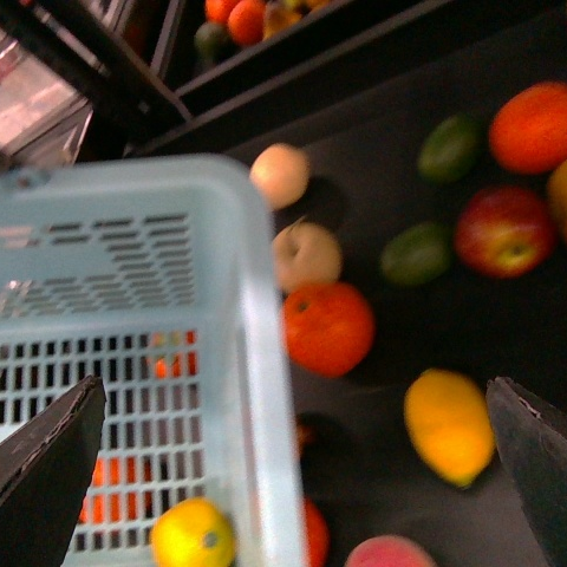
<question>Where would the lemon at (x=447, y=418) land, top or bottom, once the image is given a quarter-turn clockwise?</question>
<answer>Bottom</answer>
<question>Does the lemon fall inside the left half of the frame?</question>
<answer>No</answer>
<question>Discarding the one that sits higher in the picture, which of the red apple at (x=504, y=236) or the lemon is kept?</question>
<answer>The lemon</answer>
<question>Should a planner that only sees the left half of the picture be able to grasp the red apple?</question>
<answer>No</answer>
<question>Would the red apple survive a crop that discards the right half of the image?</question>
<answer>No</answer>
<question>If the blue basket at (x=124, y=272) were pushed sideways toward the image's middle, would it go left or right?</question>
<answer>Right</answer>
